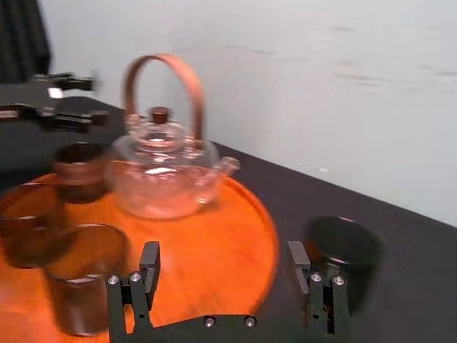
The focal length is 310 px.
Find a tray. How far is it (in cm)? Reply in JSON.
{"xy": [218, 251], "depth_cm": 33.1}
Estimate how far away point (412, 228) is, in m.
0.379
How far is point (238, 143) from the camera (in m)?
0.587
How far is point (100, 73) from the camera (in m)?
0.816
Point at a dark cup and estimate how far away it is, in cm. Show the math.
Location: (80, 191)
Opposite edges: (56, 172), (104, 172)
Size in pixels = 104 - 56 = 48 px
True size ~ 5.7 cm
Distance from the camera = focal length * true size / size in pixels = 310 * 5.7 / 48 = 36.8 cm
